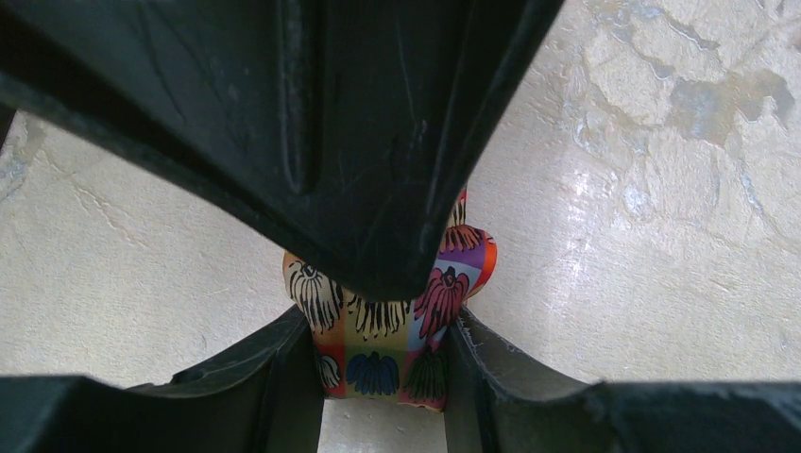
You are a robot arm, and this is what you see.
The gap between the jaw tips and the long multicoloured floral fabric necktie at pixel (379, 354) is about 3.8cm.
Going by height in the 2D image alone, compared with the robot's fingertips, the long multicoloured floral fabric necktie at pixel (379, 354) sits lower.
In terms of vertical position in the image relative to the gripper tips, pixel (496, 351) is further down.
